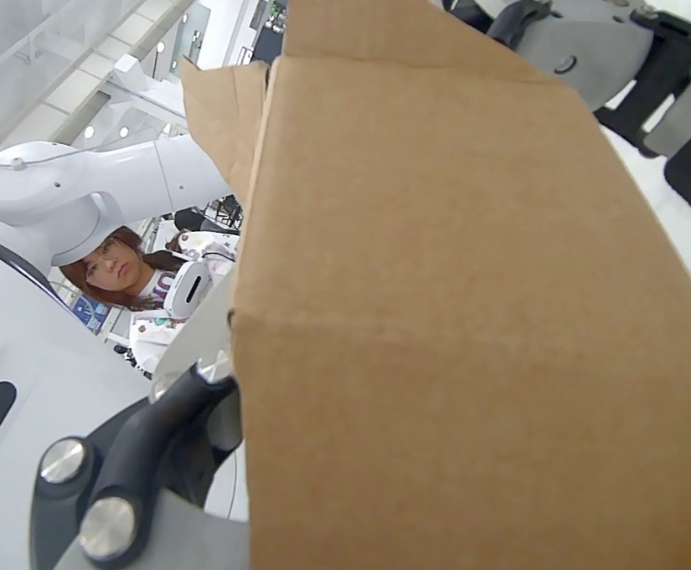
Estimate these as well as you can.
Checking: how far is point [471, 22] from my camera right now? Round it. ~6 inches
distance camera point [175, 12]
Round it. ~209 inches
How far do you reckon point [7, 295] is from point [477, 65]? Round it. ~15 inches
